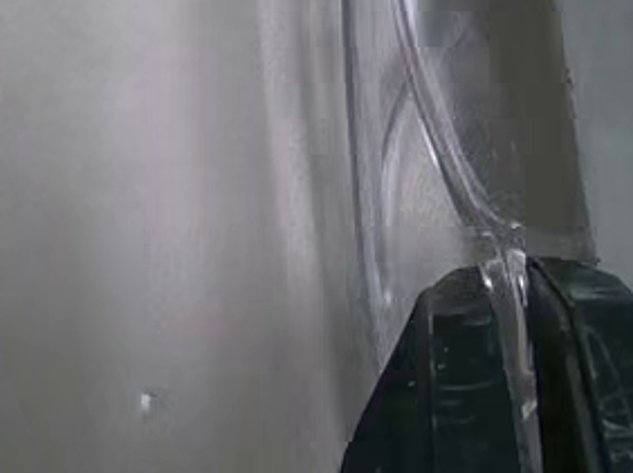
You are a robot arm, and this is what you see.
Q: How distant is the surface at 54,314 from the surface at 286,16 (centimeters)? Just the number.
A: 5.6
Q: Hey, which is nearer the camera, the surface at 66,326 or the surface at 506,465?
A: surface at 506,465
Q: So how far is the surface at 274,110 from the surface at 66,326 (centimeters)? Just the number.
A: 4.3
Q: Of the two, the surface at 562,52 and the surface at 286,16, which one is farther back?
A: surface at 286,16
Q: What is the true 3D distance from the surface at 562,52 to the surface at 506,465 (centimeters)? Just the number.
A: 5.7
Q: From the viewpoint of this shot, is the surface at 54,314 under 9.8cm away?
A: no
